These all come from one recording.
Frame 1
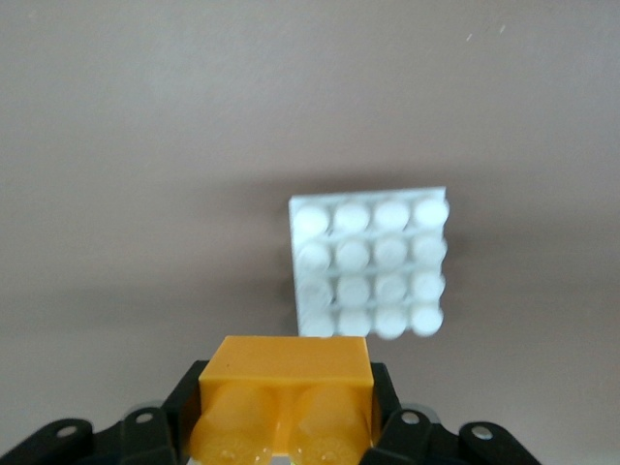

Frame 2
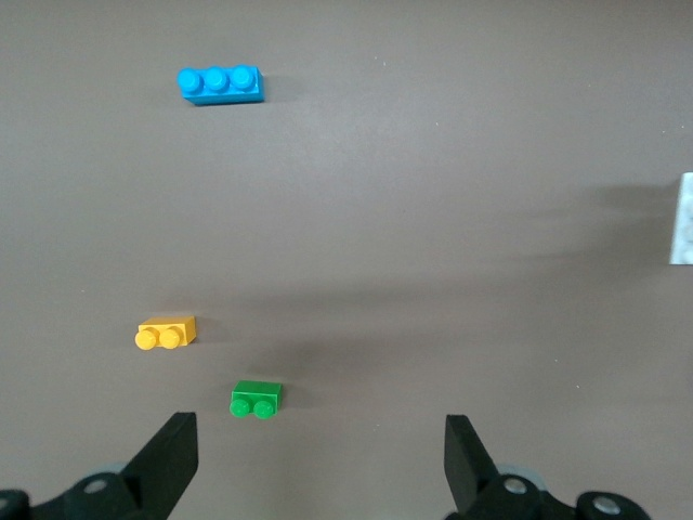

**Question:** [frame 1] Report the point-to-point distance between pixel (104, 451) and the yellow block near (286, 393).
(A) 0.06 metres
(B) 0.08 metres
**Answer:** (A)

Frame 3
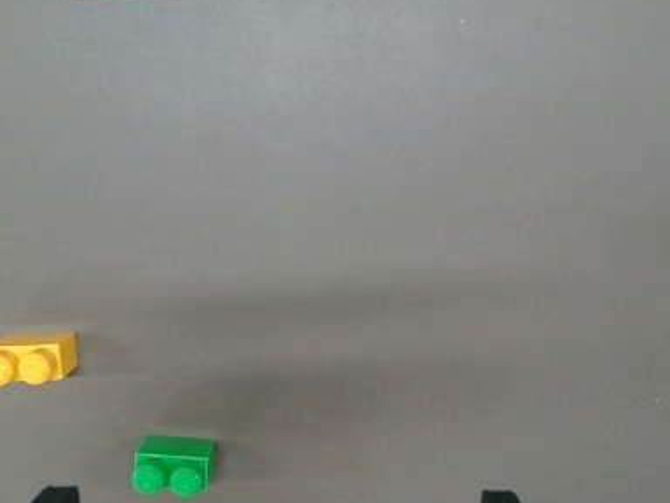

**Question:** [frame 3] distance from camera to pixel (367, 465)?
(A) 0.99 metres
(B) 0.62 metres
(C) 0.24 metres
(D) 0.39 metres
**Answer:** (B)

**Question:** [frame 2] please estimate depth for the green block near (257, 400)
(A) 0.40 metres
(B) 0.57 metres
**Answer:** (B)

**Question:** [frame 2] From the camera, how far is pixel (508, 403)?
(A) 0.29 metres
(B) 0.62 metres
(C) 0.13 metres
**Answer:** (B)

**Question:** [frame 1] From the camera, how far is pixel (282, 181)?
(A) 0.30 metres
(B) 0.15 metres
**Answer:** (A)

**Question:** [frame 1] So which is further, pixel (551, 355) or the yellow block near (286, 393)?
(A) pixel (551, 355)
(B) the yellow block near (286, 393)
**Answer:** (A)

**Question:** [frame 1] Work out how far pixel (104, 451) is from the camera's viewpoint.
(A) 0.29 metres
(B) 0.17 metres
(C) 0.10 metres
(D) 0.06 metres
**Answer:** (C)

